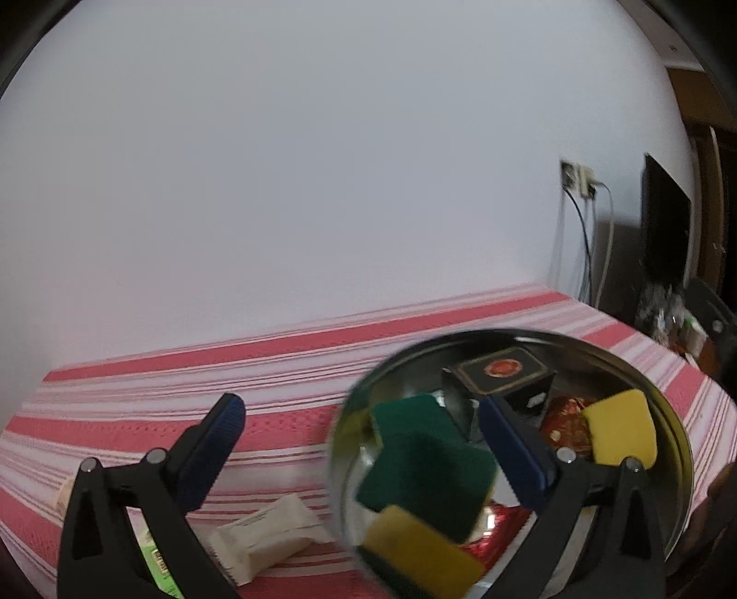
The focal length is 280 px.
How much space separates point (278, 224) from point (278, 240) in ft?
0.080

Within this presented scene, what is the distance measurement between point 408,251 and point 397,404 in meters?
0.317

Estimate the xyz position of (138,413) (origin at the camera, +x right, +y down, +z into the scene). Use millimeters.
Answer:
(-290, 128, 268)

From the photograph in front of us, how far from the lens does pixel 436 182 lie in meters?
0.435

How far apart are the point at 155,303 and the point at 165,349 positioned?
8.9cm

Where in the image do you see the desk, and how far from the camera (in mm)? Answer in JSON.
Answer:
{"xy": [286, 349], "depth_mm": 402}

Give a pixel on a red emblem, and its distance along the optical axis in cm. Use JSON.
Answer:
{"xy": [504, 373], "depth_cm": 20.9}

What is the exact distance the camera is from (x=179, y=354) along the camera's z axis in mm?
406

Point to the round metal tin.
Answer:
(677,428)

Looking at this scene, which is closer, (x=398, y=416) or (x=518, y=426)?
(x=518, y=426)

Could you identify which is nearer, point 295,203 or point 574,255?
point 295,203

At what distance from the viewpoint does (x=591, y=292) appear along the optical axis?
2.193ft

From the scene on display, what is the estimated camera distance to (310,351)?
1.300 ft

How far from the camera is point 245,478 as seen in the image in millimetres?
202

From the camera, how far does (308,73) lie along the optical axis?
309 mm

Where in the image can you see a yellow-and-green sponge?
[414, 553]

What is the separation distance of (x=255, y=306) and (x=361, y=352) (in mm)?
192

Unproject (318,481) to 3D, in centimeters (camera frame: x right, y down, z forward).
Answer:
(-3.5, 13.6, 20.1)

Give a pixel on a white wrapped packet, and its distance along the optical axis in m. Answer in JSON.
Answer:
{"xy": [267, 534], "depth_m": 0.138}

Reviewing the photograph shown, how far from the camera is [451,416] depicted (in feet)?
0.737

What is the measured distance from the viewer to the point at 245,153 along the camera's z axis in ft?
1.116

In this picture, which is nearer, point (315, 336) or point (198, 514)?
point (198, 514)
